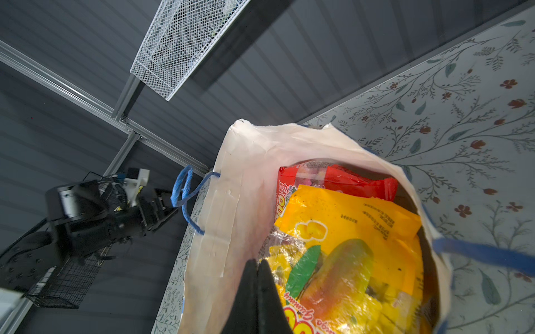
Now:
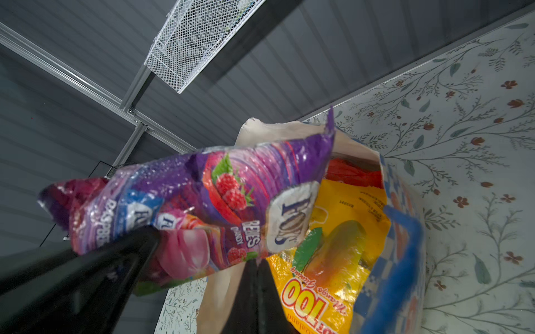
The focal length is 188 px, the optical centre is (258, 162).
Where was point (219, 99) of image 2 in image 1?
[211, 106]
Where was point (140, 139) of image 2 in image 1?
[133, 148]
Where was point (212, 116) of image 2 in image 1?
[205, 123]
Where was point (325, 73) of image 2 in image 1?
[317, 77]
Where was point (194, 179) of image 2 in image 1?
moved
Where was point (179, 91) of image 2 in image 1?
[167, 98]
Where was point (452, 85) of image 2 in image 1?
[448, 86]
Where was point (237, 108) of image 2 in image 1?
[230, 115]
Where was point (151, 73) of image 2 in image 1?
[141, 81]
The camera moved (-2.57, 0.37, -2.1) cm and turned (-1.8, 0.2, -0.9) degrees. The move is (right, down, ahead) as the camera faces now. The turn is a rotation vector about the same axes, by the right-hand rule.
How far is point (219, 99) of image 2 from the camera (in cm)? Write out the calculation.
Same point in image 1: (211, 106)
Lens distortion: small
Corrected for the turn = (211, 106) rotated by (1.8, -0.2, 0.9) degrees = (211, 99)
Parallax in x = 211 − 219 = -8 px, too small to triangulate
Depth by eye ≈ 70.5 cm
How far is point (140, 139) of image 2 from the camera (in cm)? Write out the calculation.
Same point in image 1: (133, 148)
Lens distortion: small
Corrected for the turn = (133, 148) rotated by (1.8, -0.2, 0.9) degrees = (132, 140)
Parallax in x = 132 − 140 = -8 px, too small to triangulate
Depth by eye ≈ 85.3 cm
